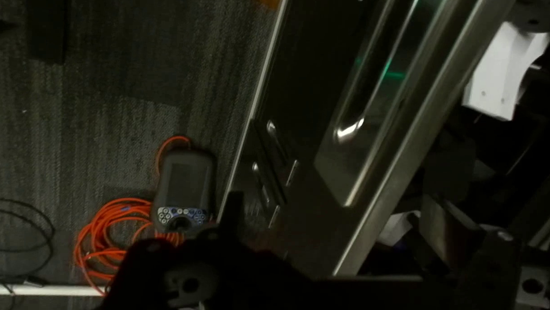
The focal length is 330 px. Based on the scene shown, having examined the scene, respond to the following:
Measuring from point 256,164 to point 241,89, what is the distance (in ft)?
0.986

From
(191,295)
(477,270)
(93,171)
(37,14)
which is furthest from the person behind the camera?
(93,171)

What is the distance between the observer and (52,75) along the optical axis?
0.797 m

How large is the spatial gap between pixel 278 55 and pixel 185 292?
0.651 m

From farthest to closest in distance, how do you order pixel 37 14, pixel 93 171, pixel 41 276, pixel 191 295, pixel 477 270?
pixel 41 276 > pixel 93 171 > pixel 37 14 > pixel 191 295 > pixel 477 270

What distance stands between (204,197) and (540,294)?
0.987 m

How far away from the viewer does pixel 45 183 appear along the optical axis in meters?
0.945

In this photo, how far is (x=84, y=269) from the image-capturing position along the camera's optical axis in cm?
113.2

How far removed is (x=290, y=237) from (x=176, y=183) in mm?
615

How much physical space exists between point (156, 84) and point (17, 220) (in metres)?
0.609

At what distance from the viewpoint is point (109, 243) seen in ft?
3.655

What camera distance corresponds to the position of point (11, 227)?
994mm

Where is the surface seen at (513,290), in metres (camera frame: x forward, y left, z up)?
(0.083, -0.060, -0.034)

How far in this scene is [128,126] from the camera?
2.999 ft

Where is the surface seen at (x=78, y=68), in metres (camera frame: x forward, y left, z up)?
(0.802, 0.478, 0.211)

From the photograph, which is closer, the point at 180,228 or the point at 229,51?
the point at 229,51

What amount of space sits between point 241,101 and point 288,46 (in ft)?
1.064

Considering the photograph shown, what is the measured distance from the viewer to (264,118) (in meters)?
0.726

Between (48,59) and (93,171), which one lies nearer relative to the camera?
(48,59)

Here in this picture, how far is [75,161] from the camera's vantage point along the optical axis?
93.1 centimetres

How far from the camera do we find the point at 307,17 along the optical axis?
582 mm

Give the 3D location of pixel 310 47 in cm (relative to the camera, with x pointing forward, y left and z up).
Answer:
(55.5, -5.9, 17.9)

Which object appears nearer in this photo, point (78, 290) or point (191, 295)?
point (191, 295)
